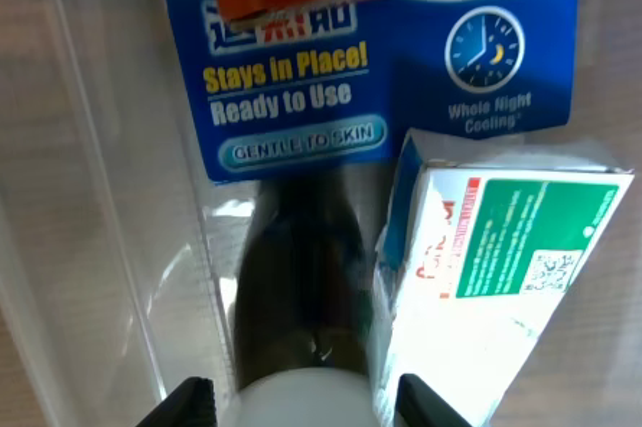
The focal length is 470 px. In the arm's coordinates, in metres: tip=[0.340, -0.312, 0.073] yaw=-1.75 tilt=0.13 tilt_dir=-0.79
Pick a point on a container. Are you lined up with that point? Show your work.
Container: pixel (39, 54)
Where the gripper would land: (271, 248)
Error right in the picture: about -0.072 m
Error up in the picture: about 0.066 m
Picture right, in the arm's axes = (cos(yaw), sin(yaw)) = (cos(-1.75), sin(-1.75)) = (-0.178, -0.984)
Picture up, in the arm's axes = (-sin(yaw), cos(yaw)) = (0.984, -0.178)
Move = error right * picture right + error up * picture up = -0.072 * (-0.178, -0.984) + 0.066 * (0.984, -0.178) = (0.078, 0.059) m
Goal = tip + move = (0.340, -0.312) + (0.078, 0.059) = (0.418, -0.253) m
Distance to move = sqrt(0.078^2 + 0.059^2) = 0.098 m
Lined up (within 0.02 m)? 0.098 >= 0.02, so no
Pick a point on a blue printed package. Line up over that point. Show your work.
Blue printed package: pixel (443, 59)
Where the gripper would land: (271, 248)
Error right in the picture: about 0.042 m
Error up in the picture: about 0.066 m
Picture right, in the arm's axes = (cos(yaw), sin(yaw)) = (cos(-1.75), sin(-1.75)) = (-0.178, -0.984)
Picture up, in the arm's axes = (-sin(yaw), cos(yaw)) = (0.984, -0.178)
Move = error right * picture right + error up * picture up = 0.042 * (-0.178, -0.984) + 0.066 * (0.984, -0.178) = (0.057, -0.053) m
Goal = tip + move = (0.340, -0.312) + (0.057, -0.053) = (0.397, -0.365) m
Distance to move = sqrt(0.057^2 + (-0.053)^2) = 0.078 m
Already lined up (within 0.02 m)? 0.078 >= 0.02, so no
